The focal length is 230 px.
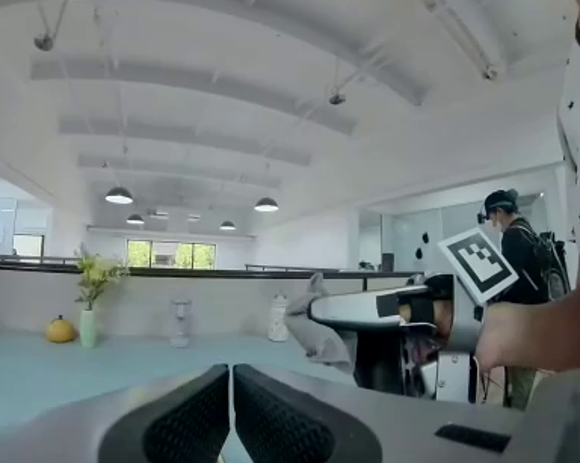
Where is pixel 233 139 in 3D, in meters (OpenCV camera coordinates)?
(-1.116, -1.966, 4.587)

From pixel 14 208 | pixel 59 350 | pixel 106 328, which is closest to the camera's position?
pixel 59 350

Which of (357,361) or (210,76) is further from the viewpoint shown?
(210,76)

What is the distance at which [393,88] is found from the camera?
118.61 inches

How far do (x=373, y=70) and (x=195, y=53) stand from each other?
2.325 metres

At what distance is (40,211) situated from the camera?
9.358 feet

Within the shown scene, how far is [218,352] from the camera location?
660mm

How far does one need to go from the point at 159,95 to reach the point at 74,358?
394.8 cm

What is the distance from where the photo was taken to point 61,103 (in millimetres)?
2293

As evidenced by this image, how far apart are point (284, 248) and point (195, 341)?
4.989 metres

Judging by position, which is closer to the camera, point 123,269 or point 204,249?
point 123,269

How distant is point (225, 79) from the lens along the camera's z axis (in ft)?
10.130

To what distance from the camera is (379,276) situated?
1.420 metres

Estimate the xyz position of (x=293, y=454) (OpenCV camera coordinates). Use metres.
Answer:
(0.006, 0.076, 0.060)

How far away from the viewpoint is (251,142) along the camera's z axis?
4786mm

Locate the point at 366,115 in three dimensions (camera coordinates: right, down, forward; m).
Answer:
(1.431, -2.075, 4.034)

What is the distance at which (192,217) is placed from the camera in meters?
5.460

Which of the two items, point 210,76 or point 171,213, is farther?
point 171,213

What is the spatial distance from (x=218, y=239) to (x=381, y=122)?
4336 mm

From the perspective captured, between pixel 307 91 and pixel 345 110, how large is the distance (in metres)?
0.819

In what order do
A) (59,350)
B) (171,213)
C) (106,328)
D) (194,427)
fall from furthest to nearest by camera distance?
1. (171,213)
2. (106,328)
3. (59,350)
4. (194,427)

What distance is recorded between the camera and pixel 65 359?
1.211 ft

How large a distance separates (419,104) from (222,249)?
495.6cm
